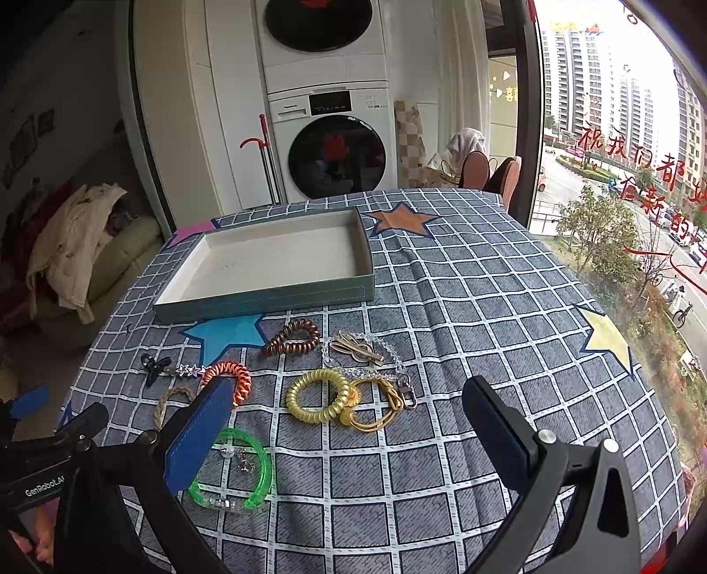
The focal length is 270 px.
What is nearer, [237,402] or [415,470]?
[415,470]

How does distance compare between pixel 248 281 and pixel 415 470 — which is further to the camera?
pixel 248 281

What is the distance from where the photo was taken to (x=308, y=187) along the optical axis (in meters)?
1.330

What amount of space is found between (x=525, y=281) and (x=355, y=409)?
0.906 ft

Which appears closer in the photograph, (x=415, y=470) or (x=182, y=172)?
(x=415, y=470)

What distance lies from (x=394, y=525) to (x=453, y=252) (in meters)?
0.348

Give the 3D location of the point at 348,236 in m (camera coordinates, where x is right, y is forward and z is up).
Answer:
(0.004, 0.432, 0.105)

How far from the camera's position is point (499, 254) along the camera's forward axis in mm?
353

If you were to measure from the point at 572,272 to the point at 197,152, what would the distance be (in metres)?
1.267

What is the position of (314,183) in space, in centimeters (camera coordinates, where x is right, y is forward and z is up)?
(-16.5, 131.7, 61.2)

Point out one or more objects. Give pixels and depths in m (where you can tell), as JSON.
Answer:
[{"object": "black clip", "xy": [153, 365], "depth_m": 0.250}, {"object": "window", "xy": [619, 177]}, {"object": "silver star clip", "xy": [191, 370], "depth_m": 0.248}, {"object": "braided bracelet", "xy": [170, 400]}, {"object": "empty shallow grey tray", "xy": [265, 298], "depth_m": 0.294}, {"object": "yellow coil band", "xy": [317, 394]}]

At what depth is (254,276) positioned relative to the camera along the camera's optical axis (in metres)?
0.369

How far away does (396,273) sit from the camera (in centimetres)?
34.4

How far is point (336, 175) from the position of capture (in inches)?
51.01

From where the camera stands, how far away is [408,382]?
0.725 ft

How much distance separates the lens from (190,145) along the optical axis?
0.859m

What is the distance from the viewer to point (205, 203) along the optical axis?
1046 mm

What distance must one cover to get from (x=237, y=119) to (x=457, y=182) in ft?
3.561
